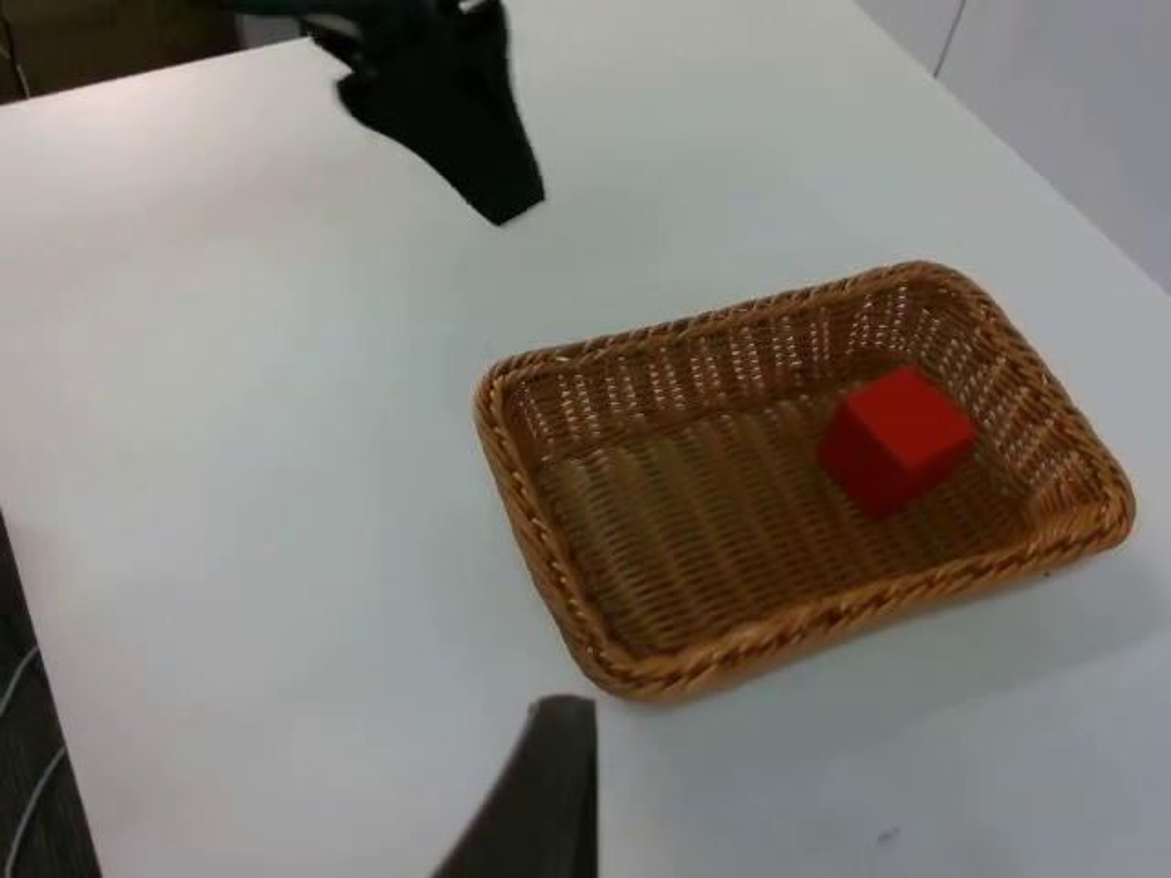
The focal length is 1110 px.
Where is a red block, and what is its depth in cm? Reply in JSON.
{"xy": [897, 438], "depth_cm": 55.0}
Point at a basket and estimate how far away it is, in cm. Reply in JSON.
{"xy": [692, 549], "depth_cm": 56.6}
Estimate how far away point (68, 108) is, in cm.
73.6
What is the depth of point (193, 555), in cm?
55.5
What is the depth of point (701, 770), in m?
0.514
